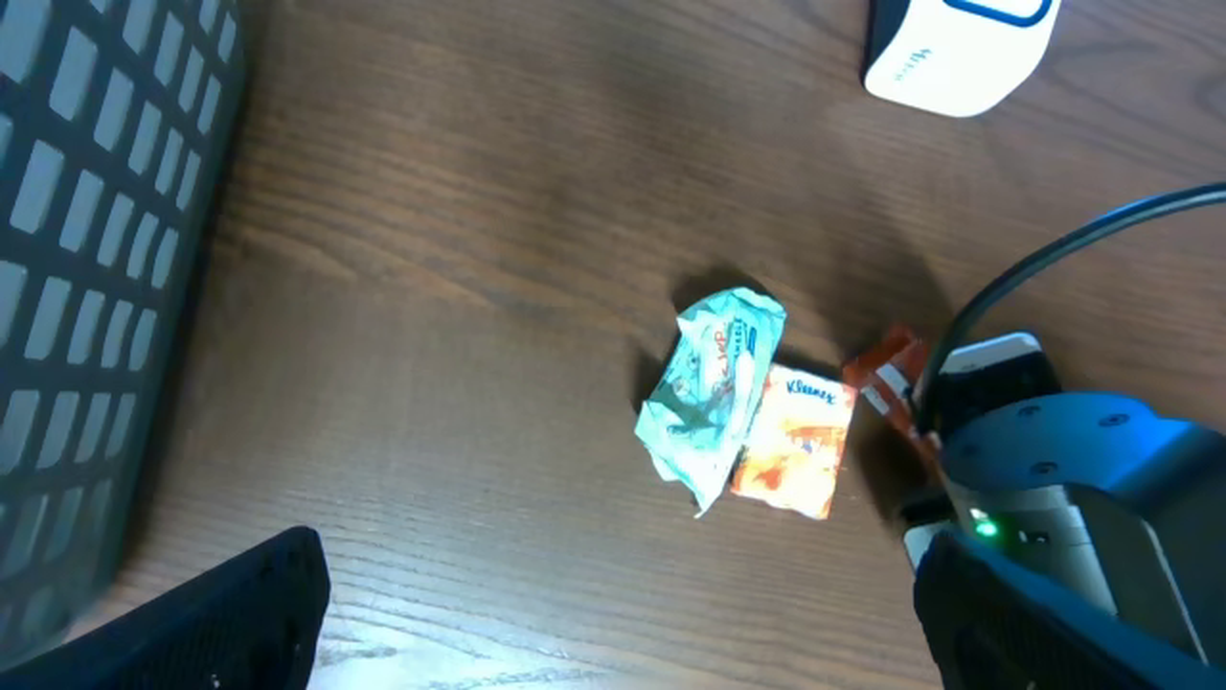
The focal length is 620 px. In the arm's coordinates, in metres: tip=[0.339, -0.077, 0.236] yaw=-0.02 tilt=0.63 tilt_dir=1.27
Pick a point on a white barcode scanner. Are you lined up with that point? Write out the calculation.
White barcode scanner: at (954, 48)
Going straight down, the gripper lands at: (523, 475)
Gap right in the image ≈ 0.225 m
Gap up in the image ≈ 0.238 m
Image right, in the arm's axes = (cos(yaw), sin(yaw)) = (cos(-0.02), sin(-0.02)) = (1.000, -0.020)
Image up, in the arm's axes = (-sin(yaw), cos(yaw)) = (0.020, 1.000)
Move = gap right × image right + gap up × image up = 0.225 × (1.000, -0.020) + 0.238 × (0.020, 1.000) = (0.230, 0.233) m
Target = tip + move = (0.339, -0.077) + (0.230, 0.233) = (0.569, 0.156) m
Length of the move = √(0.230² + 0.233²) = 0.327 m
Lined up (within 0.02 m)? 0.327 ≥ 0.02, so no
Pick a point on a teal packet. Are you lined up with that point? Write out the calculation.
Teal packet: at (692, 430)
Going straight down, the gripper lands at: (523, 475)
Gap right in the image ≈ 0.080 m
Gap up in the image ≈ 0.025 m
Image right, in the arm's axes = (cos(yaw), sin(yaw)) = (cos(-0.02), sin(-0.02)) = (1.000, -0.020)
Image up, in the arm's axes = (-sin(yaw), cos(yaw)) = (0.020, 1.000)
Move = gap right × image right + gap up × image up = 0.080 × (1.000, -0.020) + 0.025 × (0.020, 1.000) = (0.081, 0.023) m
Target = tip + move = (0.339, -0.077) + (0.081, 0.023) = (0.420, -0.054) m
Length of the move = √(0.081² + 0.023²) = 0.084 m
Lined up (within 0.02 m)? 0.084 ≥ 0.02, so no
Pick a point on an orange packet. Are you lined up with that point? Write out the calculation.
Orange packet: at (786, 478)
Going straight down, the gripper lands at: (523, 475)
Gap right in the image ≈ 0.134 m
Gap up in the image ≈ 0.001 m
Image right, in the arm's axes = (cos(yaw), sin(yaw)) = (cos(-0.02), sin(-0.02)) = (1.000, -0.020)
Image up, in the arm's axes = (-sin(yaw), cos(yaw)) = (0.020, 1.000)
Move = gap right × image right + gap up × image up = 0.134 × (1.000, -0.020) + 0.001 × (0.020, 1.000) = (0.134, -0.002) m
Target = tip + move = (0.339, -0.077) + (0.134, -0.002) = (0.473, -0.079) m
Length of the move = √(0.134² + (-0.002)²) = 0.134 m
Lined up (within 0.02 m)? 0.134 ≥ 0.02, so no
